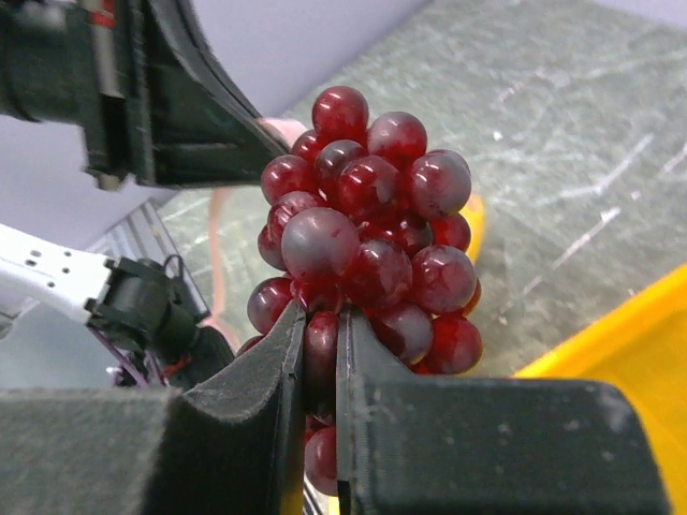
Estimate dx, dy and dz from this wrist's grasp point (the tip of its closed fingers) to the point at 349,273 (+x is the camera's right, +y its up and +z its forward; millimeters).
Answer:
(6, 14, -23)

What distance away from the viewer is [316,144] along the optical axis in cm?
15.5

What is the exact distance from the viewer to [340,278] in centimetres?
12.5

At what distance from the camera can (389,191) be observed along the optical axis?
0.445 ft

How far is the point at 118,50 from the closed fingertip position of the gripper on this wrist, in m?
0.15

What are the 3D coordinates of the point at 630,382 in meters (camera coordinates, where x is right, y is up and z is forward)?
(0.249, -0.109, 0.399)

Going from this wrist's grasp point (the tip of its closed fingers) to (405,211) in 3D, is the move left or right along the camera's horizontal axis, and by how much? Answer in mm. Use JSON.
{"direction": "right", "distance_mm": 23}

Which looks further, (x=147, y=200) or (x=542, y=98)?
(x=147, y=200)

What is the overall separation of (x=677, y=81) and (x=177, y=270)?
0.69 metres

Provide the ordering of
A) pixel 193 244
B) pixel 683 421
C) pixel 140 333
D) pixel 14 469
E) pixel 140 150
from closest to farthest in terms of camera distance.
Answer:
pixel 14 469 → pixel 140 150 → pixel 683 421 → pixel 140 333 → pixel 193 244

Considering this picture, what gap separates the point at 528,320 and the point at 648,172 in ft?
0.71

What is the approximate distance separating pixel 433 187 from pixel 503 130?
51.8 cm

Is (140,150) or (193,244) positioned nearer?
(140,150)

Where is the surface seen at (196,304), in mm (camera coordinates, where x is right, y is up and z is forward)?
(-196, -62, 623)

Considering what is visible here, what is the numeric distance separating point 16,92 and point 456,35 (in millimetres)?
680

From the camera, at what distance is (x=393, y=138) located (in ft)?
0.48

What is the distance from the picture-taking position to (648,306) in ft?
1.23

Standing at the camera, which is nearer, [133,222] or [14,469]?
[14,469]

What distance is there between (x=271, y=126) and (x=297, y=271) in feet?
0.50

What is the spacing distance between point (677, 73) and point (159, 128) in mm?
613

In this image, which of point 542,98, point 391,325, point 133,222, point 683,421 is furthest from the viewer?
point 133,222

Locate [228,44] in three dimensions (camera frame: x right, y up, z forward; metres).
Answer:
(-0.172, 0.318, 0.693)

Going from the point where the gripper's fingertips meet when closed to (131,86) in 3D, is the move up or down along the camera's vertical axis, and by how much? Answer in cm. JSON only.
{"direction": "up", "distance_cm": 9.5}

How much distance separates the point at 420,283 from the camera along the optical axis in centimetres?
13.7

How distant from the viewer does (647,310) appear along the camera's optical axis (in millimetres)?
378

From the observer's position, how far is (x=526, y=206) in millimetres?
530

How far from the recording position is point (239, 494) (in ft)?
0.15
